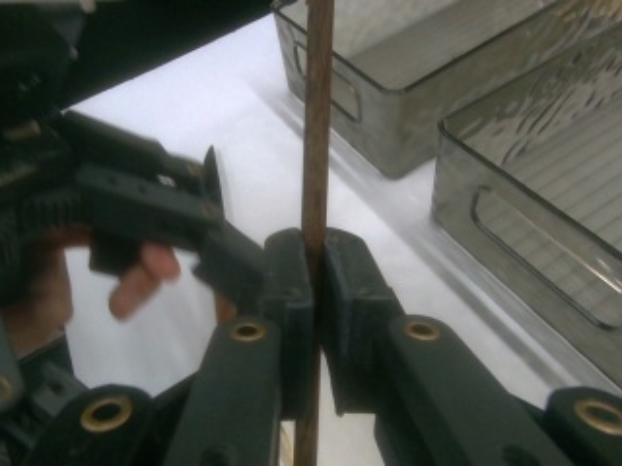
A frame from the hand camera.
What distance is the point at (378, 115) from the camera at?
Maybe 26.9 cm.
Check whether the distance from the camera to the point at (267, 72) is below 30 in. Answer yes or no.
Yes
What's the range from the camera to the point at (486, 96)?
It's 23.2 cm away.
